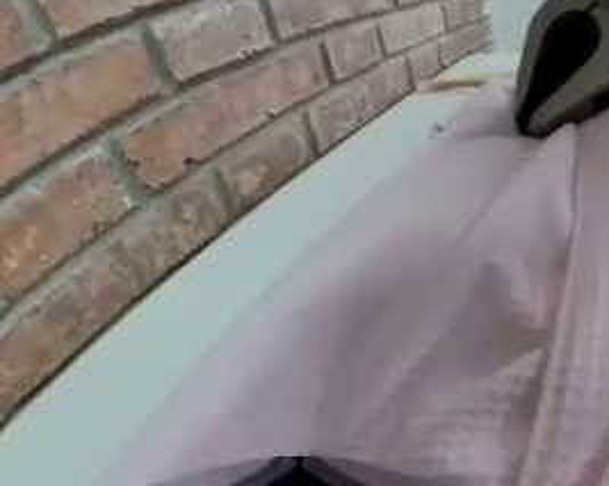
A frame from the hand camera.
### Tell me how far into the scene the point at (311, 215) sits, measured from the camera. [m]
0.260 m

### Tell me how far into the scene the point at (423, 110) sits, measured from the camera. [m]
0.388 m

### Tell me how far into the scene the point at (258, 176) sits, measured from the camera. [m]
0.319 m

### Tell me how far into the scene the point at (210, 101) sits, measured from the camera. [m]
0.270 m

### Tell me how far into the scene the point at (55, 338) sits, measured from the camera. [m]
0.203 m

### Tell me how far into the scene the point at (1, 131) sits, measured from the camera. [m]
0.164 m

